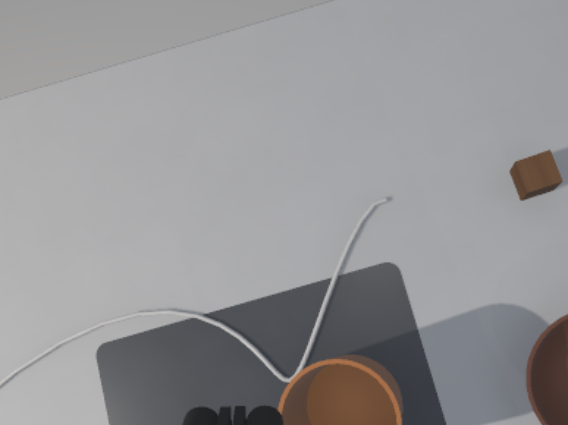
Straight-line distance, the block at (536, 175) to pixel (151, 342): 351 millimetres.
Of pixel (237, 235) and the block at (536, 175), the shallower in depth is the block at (536, 175).
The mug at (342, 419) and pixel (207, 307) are 152 millimetres apart.
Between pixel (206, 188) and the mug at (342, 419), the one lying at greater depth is pixel (206, 188).
